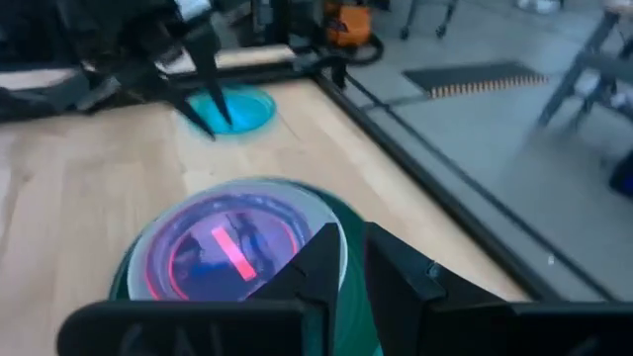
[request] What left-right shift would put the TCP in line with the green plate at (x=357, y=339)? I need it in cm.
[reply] 2.1 cm to the right
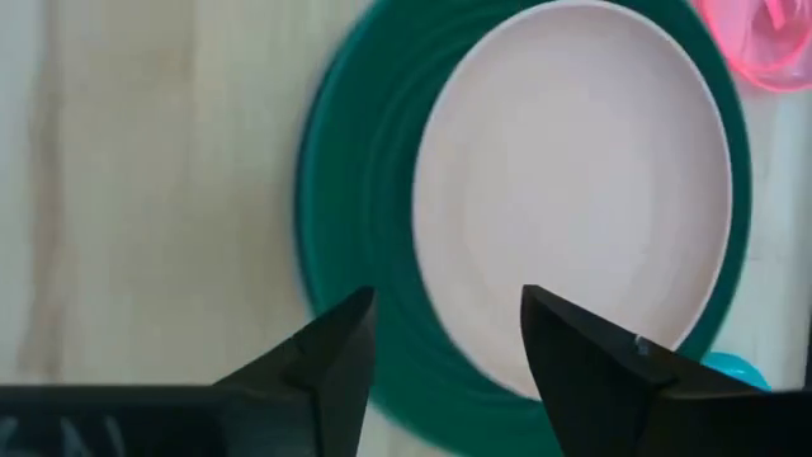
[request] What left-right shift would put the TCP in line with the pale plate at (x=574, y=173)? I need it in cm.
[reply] 7.8 cm to the right
